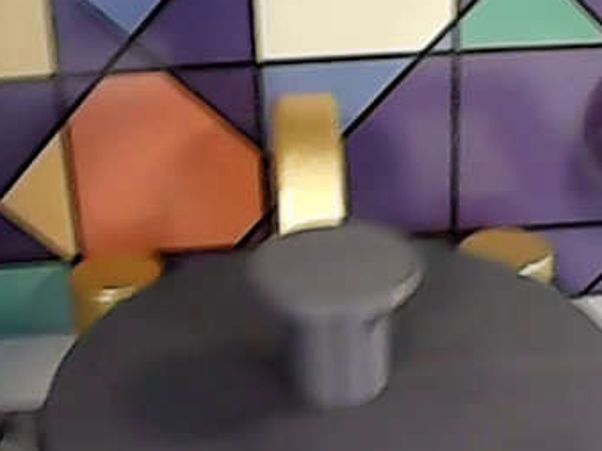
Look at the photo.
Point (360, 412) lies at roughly 7.3 inches from the camera.
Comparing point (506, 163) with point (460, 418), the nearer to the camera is point (460, 418).
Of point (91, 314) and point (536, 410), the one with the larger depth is point (91, 314).
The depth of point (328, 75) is 13.6 inches.
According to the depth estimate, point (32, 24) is 13.3 inches from the camera.
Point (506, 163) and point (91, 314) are 5.3 inches apart.
